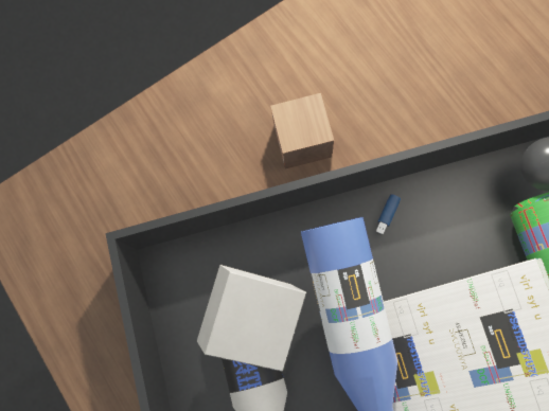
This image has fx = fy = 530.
**Question:** How far is the bottle located at (x=357, y=332) away from the block located at (x=302, y=130) in centimeters?
**Answer:** 23.0

**Question:** closest to cam between point (x=528, y=369) and the block located at (x=302, y=130)?
**Answer:** point (x=528, y=369)

**Question:** which of point (x=348, y=313) and point (x=517, y=245) does the camera see from farther away
**Answer:** point (x=517, y=245)

**Question:** Report the depth value at the bottle located at (x=357, y=332). In centimeters, please.
**Answer:** 47.0

**Question:** Camera distance of point (x=133, y=78) in centimeters?
**Answer:** 140.7

